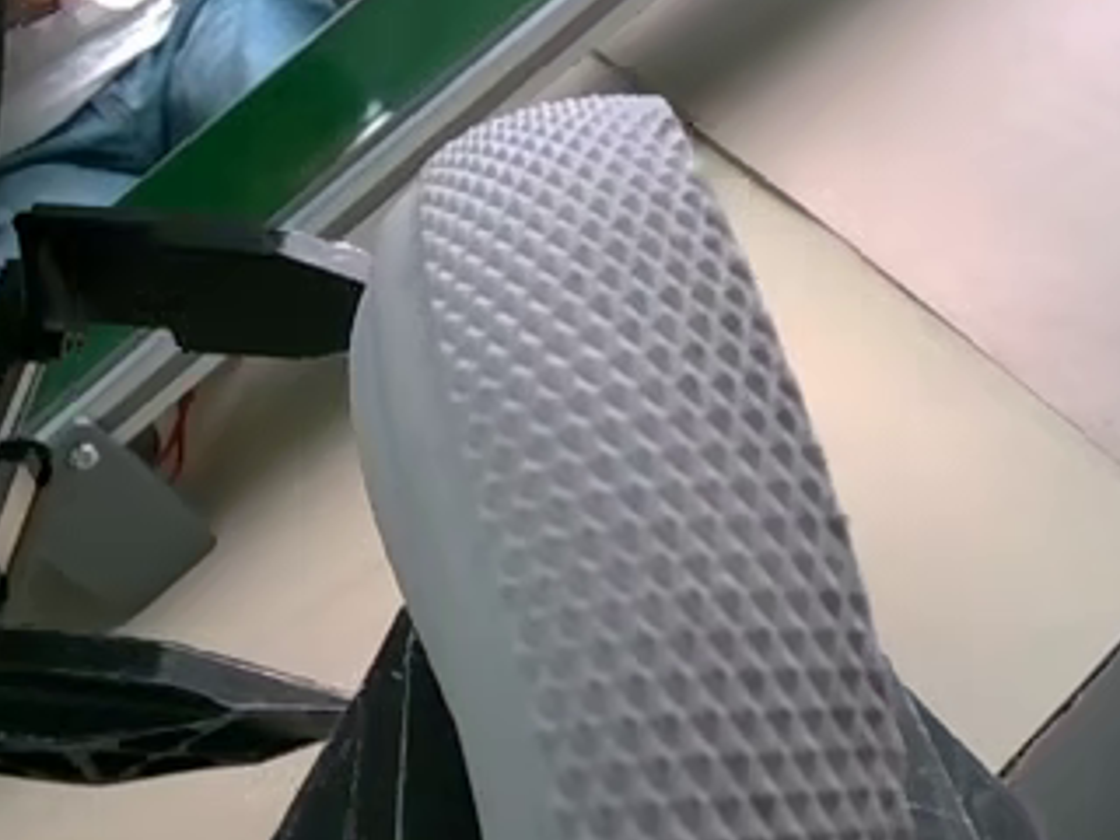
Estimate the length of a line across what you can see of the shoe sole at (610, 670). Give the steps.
Actual size ≈ 2.1 cm
Opposite edges: (450, 709), (869, 608)
Apparent size = √((869 − 450)² + (709 − 608)²) = 431 px
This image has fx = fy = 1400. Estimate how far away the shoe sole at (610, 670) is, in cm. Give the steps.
Depth = focal length × actual size ÷ apparent size = 1400 × 2.1 ÷ 431 = 6.8 cm
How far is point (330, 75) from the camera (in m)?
0.45
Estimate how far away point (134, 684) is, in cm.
19.7
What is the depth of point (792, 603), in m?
0.07
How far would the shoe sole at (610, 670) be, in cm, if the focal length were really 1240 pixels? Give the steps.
Depth = focal length × actual size ÷ apparent size = 1240 × 2.1 ÷ 431 = 6.0 cm
